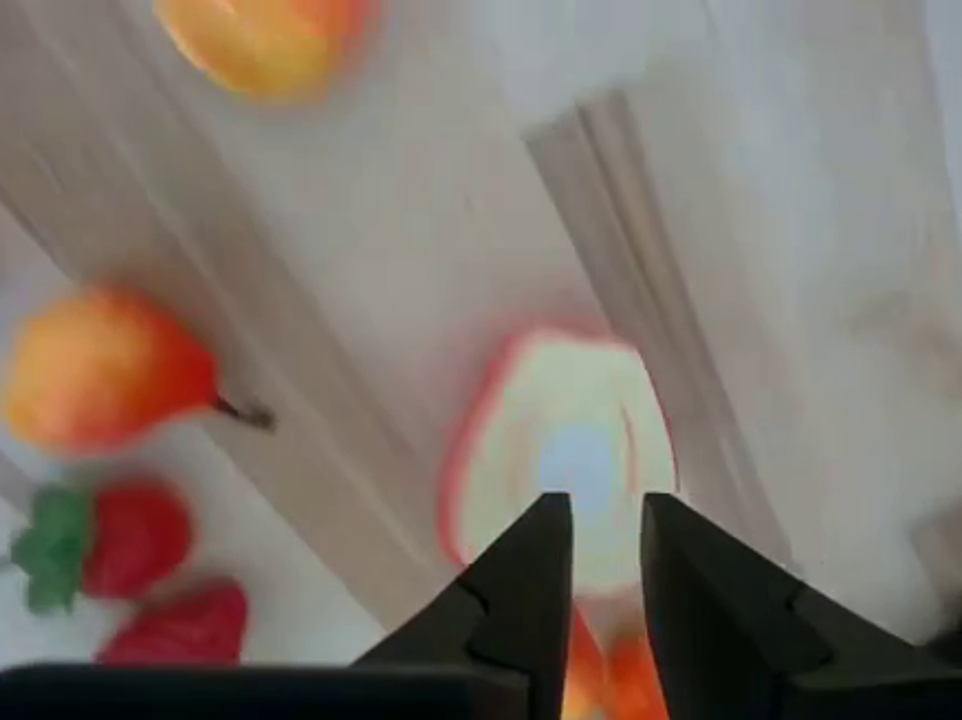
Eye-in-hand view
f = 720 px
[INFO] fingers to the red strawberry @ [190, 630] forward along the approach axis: 3.6 centimeters
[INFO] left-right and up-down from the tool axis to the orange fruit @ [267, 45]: left: 5.0 centimeters, then up: 6.8 centimeters
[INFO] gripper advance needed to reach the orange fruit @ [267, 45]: 1.9 centimeters
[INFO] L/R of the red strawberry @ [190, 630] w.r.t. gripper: left
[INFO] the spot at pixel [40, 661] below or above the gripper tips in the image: below
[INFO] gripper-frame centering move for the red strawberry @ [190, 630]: left: 9.0 centimeters, then down: 5.0 centimeters
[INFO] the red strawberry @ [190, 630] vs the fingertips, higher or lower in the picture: lower
